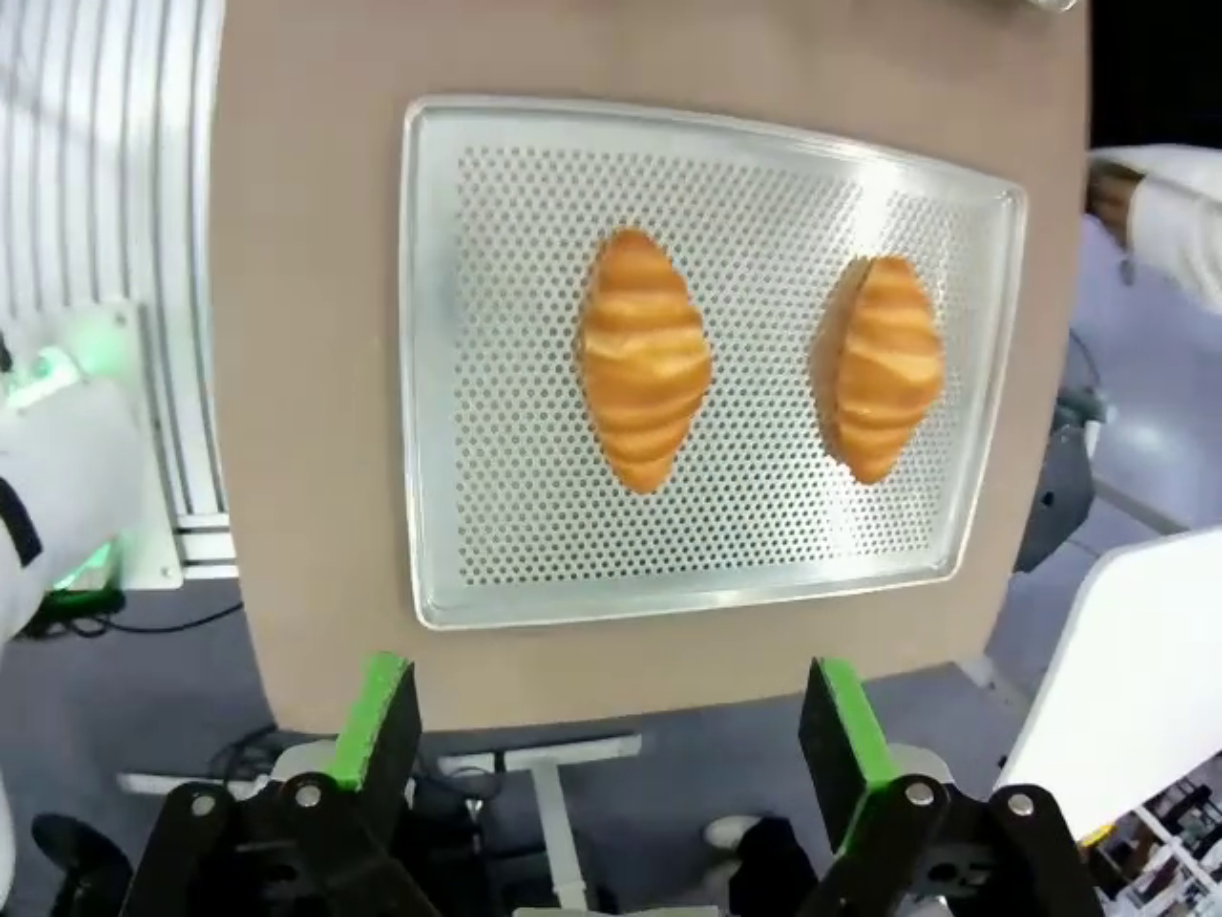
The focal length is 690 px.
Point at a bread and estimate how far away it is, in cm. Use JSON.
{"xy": [642, 348], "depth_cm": 34.5}
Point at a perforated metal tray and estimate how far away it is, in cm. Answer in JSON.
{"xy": [527, 533], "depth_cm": 41.7}
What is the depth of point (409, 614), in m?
0.422
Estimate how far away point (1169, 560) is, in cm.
61.9
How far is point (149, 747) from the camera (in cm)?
141.3
